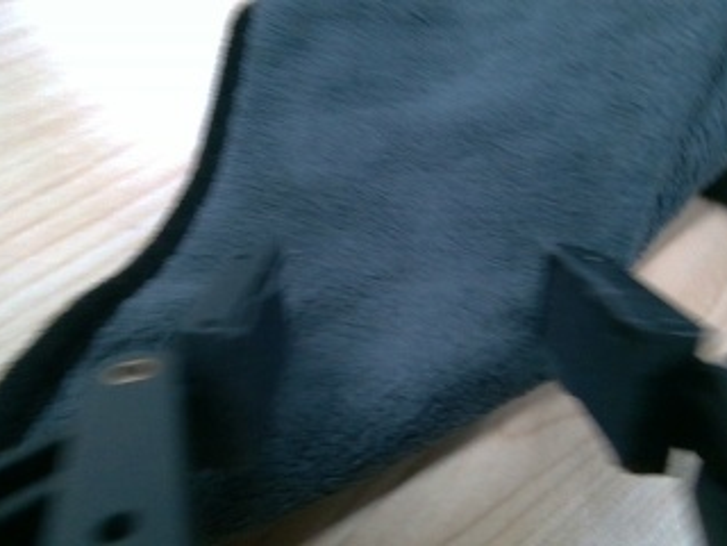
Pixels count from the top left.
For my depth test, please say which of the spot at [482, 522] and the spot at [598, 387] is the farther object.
The spot at [482, 522]
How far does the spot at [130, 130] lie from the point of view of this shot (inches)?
6.0 inches
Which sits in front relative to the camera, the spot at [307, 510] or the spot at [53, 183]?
The spot at [307, 510]
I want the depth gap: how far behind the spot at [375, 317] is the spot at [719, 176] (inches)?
1.2 inches
